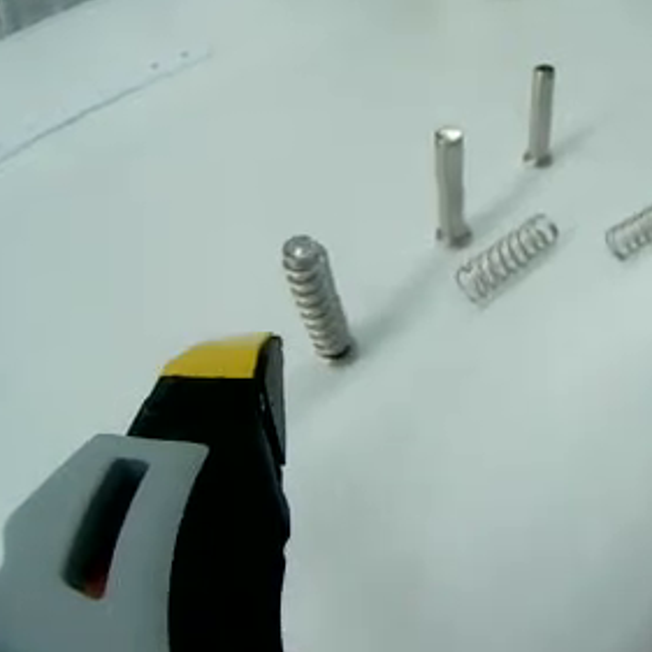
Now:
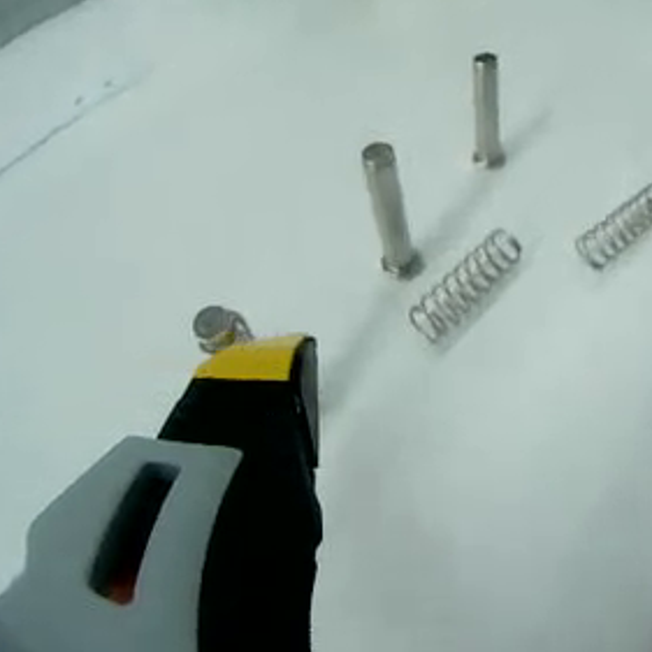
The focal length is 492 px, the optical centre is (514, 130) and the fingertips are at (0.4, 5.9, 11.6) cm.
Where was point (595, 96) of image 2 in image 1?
[638, 114]
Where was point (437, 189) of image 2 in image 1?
[489, 180]
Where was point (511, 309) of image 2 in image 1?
[544, 286]
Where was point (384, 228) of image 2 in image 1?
[443, 201]
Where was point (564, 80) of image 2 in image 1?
[613, 97]
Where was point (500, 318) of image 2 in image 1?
[533, 292]
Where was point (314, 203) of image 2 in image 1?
[378, 178]
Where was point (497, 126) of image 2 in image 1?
[549, 130]
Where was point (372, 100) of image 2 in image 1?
[433, 99]
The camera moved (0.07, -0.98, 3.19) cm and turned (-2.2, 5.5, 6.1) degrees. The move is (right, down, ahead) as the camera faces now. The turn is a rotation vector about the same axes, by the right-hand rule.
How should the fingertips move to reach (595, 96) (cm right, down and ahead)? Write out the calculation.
Match in image 1: (638, 114)
Lens distortion: small
Corrected for the turn = (638, 114) rotated by (2.2, -5.5, -6.1) degrees = (586, 85)
Disparity in y = 85 - 96 = -11 px
Pixels from centre = 85 - 130 = -45 px
Depth = (focal length * move down - pixels from centre * move ahead) / disparity = (492 * (-0.98) - (-45) * 3.19) / (-11) = (-482.16 - (-143.55)) / (-11) = -338.61 / (-11) = 30.8 cm
Right of the camera = (x - centre x) * depth / focal length = (595 - 514) * 30.8 / 492 = 5.1 cm
Down from the camera = (y - centre y) * depth / focal length = (96 - 130) * 30.8 / 492 = -2.1 cm
From the fingertips = (right, down, depth) - fingertips = (5.1, -2.1, 30.8) - (0.4, 5.9, 11.6) = (4.7, -8.0, 19.2) cm
Between the fingers? no
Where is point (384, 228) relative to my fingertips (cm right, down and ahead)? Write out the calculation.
Match in image 1: (443, 201)
Lens distortion: too large to triangulate
Estimated depth ≈ 17.5 cm
Right of the camera ≈ -4.8 cm
Down from the camera ≈ 3.6 cm
From the fingertips = (right, down, depth) - fingertips = (-4.8, 3.6, 17.5) - (0.4, 5.9, 11.6) = (-5.2, -2.3, 5.9) cm
Between the fingers? no
